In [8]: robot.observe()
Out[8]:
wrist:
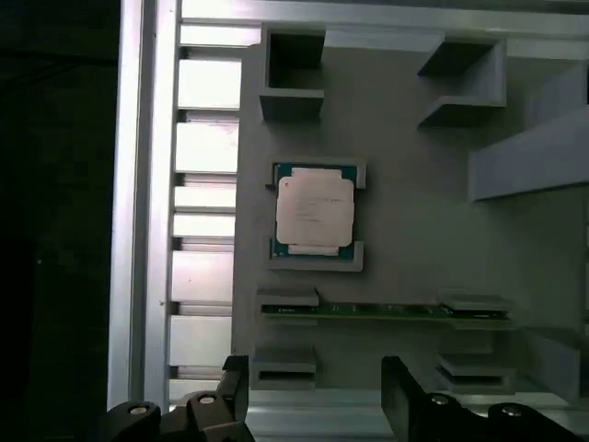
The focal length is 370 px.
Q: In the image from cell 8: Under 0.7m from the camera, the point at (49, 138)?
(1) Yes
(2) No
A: (2) No
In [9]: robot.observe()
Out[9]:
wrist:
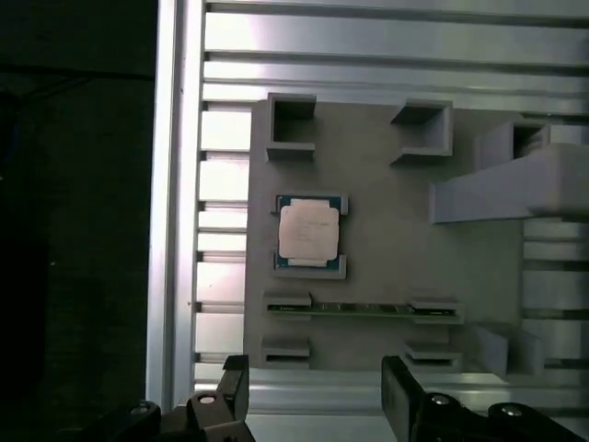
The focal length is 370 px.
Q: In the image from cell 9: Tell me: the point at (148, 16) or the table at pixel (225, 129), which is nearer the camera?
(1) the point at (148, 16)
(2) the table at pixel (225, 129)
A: (2) the table at pixel (225, 129)
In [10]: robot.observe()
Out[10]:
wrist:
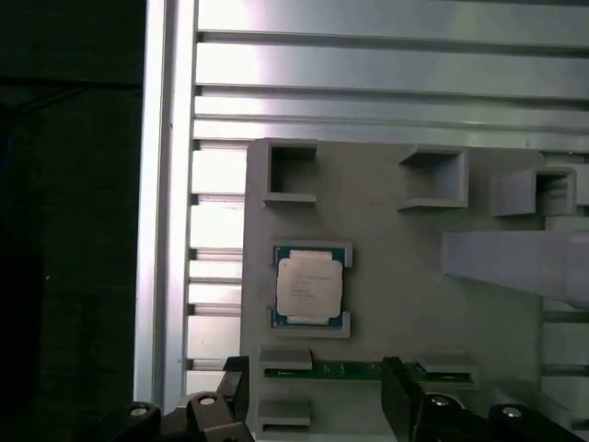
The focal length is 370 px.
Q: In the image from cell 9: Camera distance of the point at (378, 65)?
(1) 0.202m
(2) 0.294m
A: (2) 0.294m
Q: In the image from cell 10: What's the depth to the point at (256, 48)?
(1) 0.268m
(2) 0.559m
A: (1) 0.268m
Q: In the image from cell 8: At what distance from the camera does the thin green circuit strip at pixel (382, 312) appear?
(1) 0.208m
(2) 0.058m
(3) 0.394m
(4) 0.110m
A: (1) 0.208m
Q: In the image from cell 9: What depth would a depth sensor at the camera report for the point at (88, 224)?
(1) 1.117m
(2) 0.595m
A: (1) 1.117m
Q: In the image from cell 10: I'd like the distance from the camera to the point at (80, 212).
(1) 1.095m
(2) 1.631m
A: (1) 1.095m
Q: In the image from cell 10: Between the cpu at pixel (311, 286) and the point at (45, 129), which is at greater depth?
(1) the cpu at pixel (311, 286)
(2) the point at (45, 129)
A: (2) the point at (45, 129)
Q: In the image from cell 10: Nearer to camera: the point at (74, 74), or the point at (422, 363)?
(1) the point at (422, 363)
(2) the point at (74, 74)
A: (1) the point at (422, 363)
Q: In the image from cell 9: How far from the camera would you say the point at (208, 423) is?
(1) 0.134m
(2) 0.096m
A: (2) 0.096m
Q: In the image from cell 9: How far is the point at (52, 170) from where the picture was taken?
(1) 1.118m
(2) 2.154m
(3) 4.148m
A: (1) 1.118m
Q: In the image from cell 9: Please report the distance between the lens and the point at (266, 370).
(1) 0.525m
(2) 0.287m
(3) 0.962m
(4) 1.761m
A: (2) 0.287m
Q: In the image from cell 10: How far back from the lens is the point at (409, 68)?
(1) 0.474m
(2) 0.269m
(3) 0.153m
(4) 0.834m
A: (2) 0.269m
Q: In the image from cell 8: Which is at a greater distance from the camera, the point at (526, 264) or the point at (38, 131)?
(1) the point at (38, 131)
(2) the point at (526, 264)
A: (1) the point at (38, 131)
